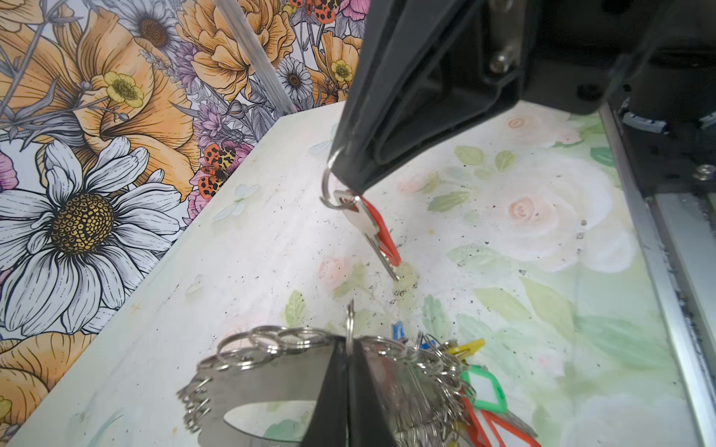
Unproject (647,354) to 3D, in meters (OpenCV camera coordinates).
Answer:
(0.199, 0.087, 0.167)

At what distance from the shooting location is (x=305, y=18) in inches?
24.75

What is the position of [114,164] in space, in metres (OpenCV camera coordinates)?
(-0.459, -0.091, 0.491)

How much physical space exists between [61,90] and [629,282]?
2.603 ft

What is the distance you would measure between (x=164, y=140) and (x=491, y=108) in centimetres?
66.9

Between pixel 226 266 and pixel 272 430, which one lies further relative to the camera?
pixel 226 266

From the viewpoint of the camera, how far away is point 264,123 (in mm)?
796

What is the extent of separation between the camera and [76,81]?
447 mm

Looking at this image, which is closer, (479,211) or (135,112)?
(479,211)

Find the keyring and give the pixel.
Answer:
[363,218]

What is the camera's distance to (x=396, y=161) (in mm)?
96

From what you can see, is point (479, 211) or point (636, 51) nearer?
point (636, 51)

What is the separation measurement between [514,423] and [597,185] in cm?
22.5

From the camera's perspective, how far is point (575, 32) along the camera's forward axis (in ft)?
0.26

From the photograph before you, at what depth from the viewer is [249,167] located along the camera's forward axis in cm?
63.5

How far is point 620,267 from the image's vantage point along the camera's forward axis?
20.2 centimetres

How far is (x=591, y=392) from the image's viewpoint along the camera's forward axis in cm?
16.7

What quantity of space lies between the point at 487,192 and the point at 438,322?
159 millimetres
